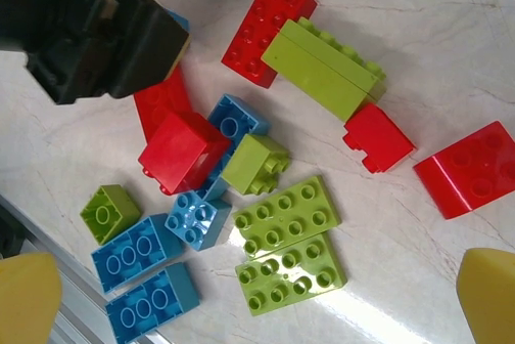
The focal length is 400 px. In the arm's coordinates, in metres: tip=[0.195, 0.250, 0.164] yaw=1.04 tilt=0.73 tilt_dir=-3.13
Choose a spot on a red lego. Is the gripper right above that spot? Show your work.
Red lego: at (483, 167)
Going straight down, the gripper lands at: (370, 216)
Error right in the picture ~ 0.058 m
Error up in the picture ~ 0.026 m
Picture right, in the arm's axes = (cos(yaw), sin(yaw)) = (cos(1.04), sin(1.04)) = (0.506, 0.862)
Picture up, in the arm's axes = (-sin(yaw), cos(yaw)) = (-0.862, 0.506)
Move = error right * picture right + error up * picture up = 0.058 * (0.506, 0.862) + 0.026 * (-0.862, 0.506) = (0.007, 0.063) m
Goal = tip + move = (0.195, 0.250) + (0.007, 0.063) = (0.202, 0.313) m
Distance to move = sqrt(0.007**2 + 0.063**2) = 0.063 m
Lined up (within 0.02 m)? 0.063 >= 0.02, so no
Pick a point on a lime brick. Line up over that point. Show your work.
Lime brick: at (301, 271)
Going straight down, the gripper lands at: (370, 216)
Error right in the picture ~ -0.041 m
Error up in the picture ~ -0.032 m
Picture right, in the arm's axes = (cos(yaw), sin(yaw)) = (cos(1.04), sin(1.04)) = (0.506, 0.862)
Picture up, in the arm's axes = (-sin(yaw), cos(yaw)) = (-0.862, 0.506)
Move = error right * picture right + error up * picture up = -0.041 * (0.506, 0.862) + (-0.032) * (-0.862, 0.506) = (0.007, -0.052) m
Goal = tip + move = (0.195, 0.250) + (0.007, -0.052) = (0.202, 0.198) m
Distance to move = sqrt(0.007**2 + (-0.052)**2) = 0.052 m
Lined up before moving (within 0.02 m)? 0.052 >= 0.02, so no
